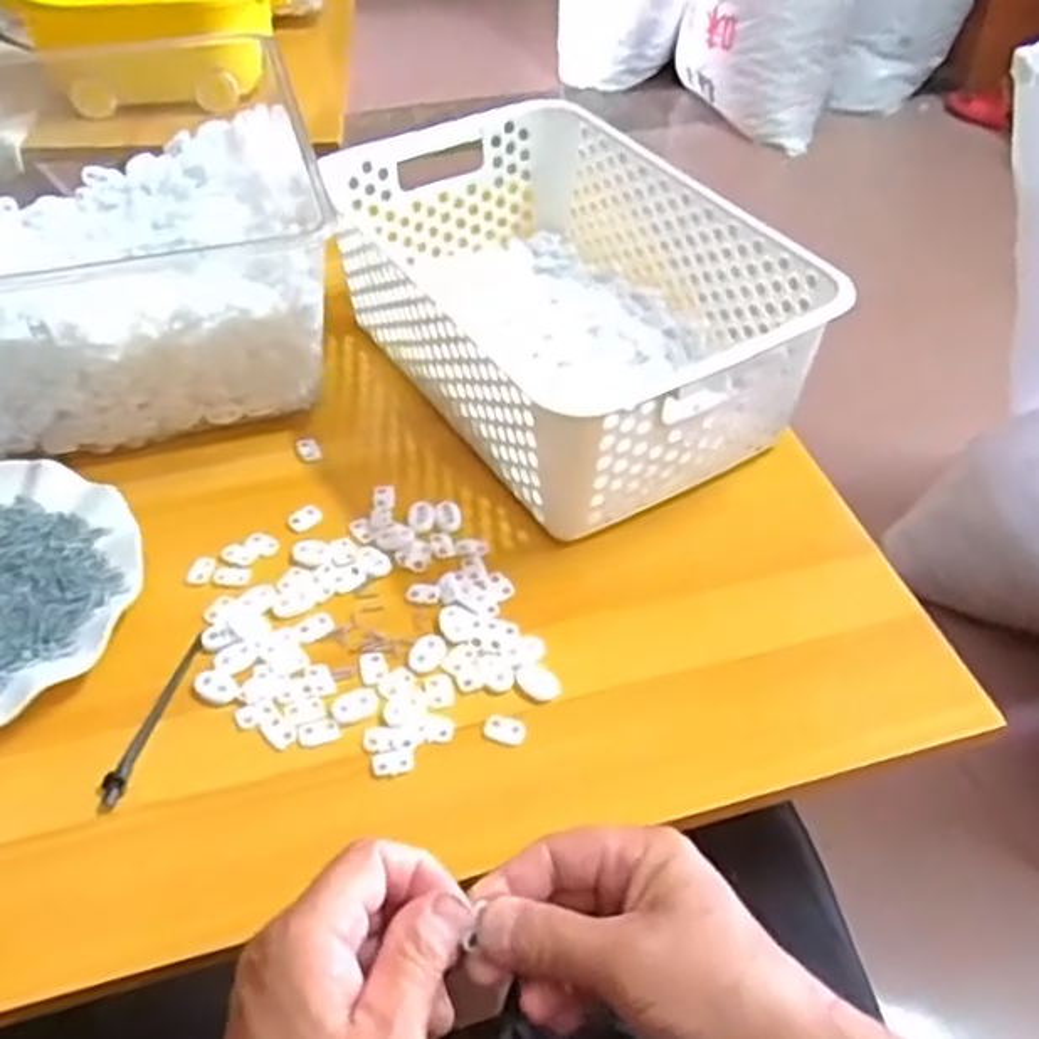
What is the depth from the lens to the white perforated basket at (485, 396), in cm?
65.0
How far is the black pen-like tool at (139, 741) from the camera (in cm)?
49.5
